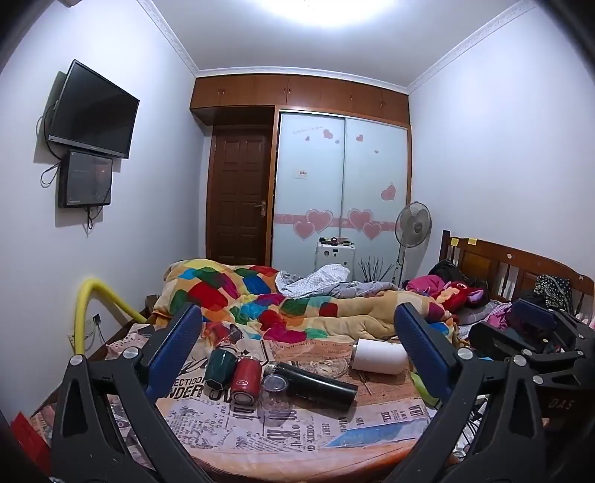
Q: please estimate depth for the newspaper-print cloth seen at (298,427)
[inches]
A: about 13.3 inches
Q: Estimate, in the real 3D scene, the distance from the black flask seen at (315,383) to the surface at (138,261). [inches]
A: about 67.4 inches
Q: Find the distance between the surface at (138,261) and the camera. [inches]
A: about 59.0 inches
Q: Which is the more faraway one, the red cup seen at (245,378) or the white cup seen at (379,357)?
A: the white cup
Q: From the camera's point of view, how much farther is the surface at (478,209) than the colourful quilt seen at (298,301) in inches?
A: about 7.5 inches
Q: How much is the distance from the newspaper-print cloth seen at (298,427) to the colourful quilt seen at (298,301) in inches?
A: about 28.7 inches
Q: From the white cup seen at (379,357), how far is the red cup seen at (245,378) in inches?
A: about 12.4 inches
